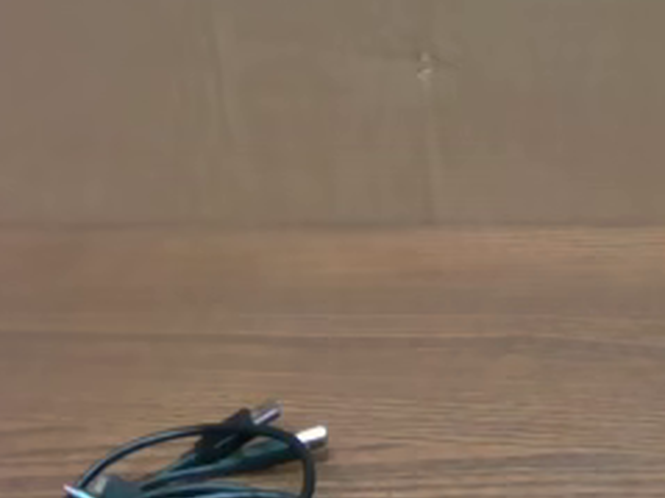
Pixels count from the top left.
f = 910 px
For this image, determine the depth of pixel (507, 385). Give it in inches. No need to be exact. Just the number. 18
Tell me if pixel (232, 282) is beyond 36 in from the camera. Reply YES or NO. NO
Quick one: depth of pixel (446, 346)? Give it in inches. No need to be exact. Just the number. 20
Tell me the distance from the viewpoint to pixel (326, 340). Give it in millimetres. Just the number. 523
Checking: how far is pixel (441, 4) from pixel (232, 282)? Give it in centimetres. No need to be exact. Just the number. 23
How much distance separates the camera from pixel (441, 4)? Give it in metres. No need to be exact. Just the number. 0.59
